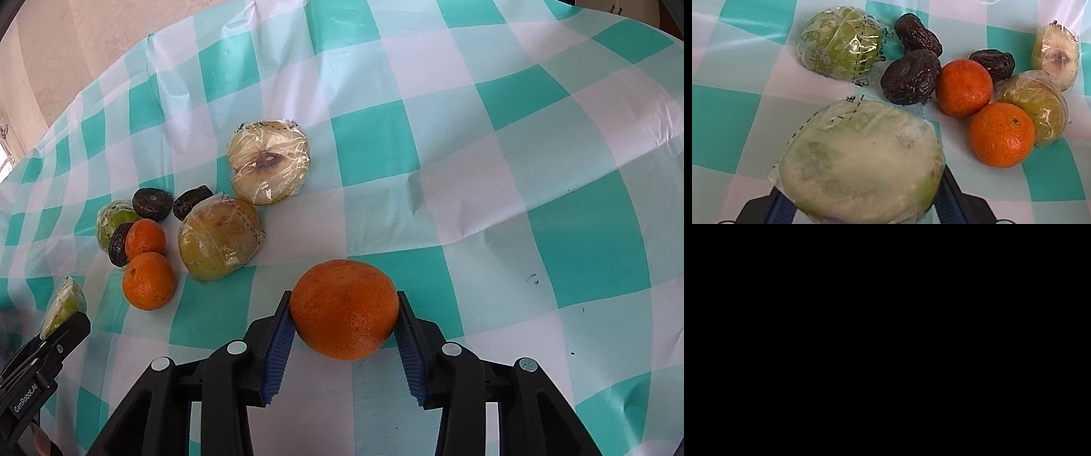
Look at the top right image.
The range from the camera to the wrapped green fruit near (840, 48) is 7.3 in.
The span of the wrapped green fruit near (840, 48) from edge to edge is 2.3 in.
